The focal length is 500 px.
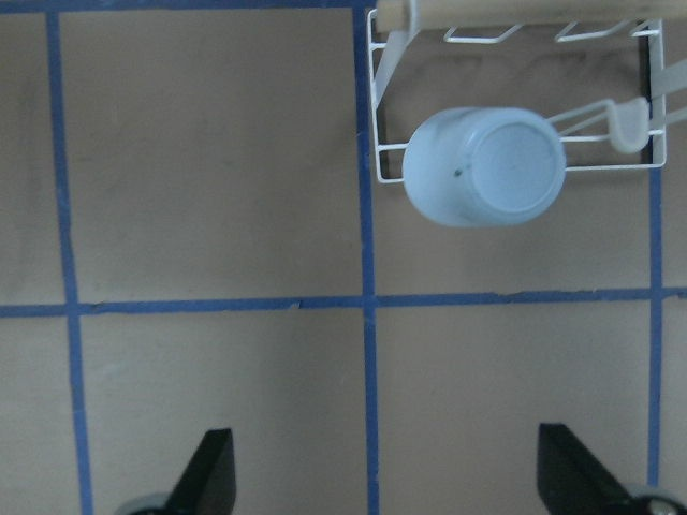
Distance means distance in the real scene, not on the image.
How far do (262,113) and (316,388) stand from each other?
22.6 centimetres

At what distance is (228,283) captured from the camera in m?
0.40

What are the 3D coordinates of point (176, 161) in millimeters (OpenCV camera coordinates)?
(-133, -76, 393)

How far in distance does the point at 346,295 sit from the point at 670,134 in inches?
11.49

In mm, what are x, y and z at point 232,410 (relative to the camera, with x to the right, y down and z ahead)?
(-93, 126, 410)

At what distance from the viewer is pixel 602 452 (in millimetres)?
421

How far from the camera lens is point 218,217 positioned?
1.303 ft

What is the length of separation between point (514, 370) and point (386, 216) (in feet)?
0.55

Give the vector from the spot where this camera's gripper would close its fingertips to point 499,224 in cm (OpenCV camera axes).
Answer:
(6.5, -7.4, 9.0)

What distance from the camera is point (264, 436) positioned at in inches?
16.26

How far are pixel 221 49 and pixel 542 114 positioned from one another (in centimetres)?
25.7

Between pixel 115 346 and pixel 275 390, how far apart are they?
5.27 inches

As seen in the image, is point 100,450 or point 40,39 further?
point 100,450

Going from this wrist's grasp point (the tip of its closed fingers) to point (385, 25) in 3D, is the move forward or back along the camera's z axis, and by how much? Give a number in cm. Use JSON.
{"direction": "forward", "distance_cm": 6.2}

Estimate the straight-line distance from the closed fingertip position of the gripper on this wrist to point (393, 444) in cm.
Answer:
27.6

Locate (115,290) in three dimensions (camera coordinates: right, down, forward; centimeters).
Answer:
(-18.5, 2.6, 40.0)

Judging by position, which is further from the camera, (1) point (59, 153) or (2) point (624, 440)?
(2) point (624, 440)

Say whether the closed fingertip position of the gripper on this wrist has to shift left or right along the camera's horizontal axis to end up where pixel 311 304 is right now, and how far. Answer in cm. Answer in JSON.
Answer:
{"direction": "left", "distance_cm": 3.9}

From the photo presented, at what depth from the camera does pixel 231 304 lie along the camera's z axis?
40.3 cm

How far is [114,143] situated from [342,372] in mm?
258

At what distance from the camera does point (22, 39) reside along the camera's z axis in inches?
15.06

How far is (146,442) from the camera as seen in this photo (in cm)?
41.1

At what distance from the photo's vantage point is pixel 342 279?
404 millimetres

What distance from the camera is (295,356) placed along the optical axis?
1.339 feet

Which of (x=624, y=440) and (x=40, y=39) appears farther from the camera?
(x=624, y=440)
